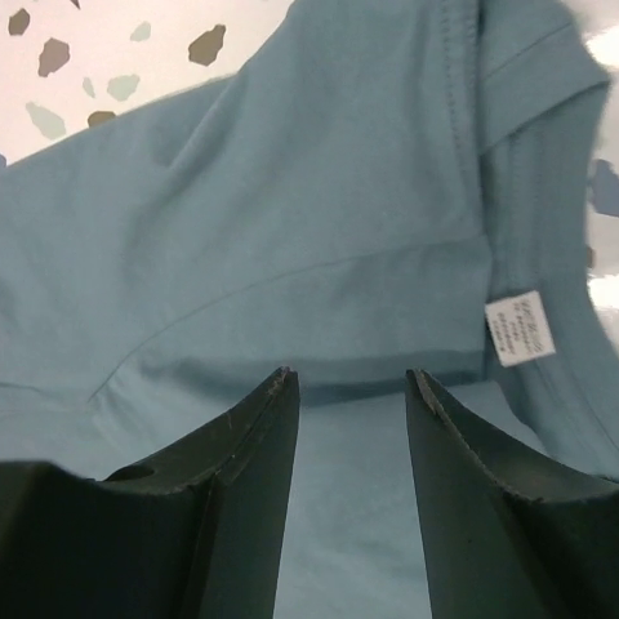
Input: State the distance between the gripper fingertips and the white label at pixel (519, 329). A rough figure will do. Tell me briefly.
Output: 79 mm, roughly.
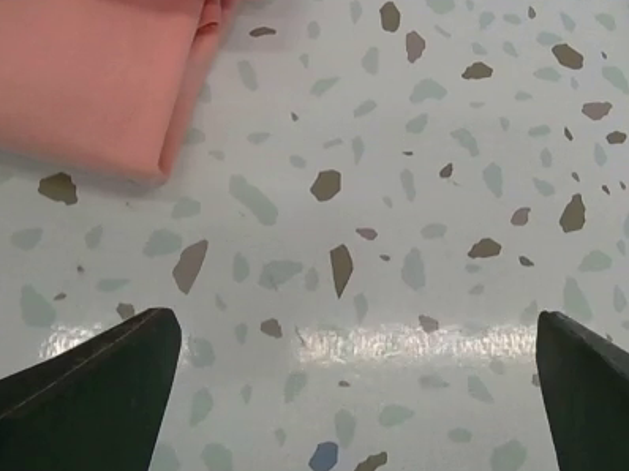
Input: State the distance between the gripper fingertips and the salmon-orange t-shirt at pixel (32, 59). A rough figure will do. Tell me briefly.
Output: 208 mm, roughly.
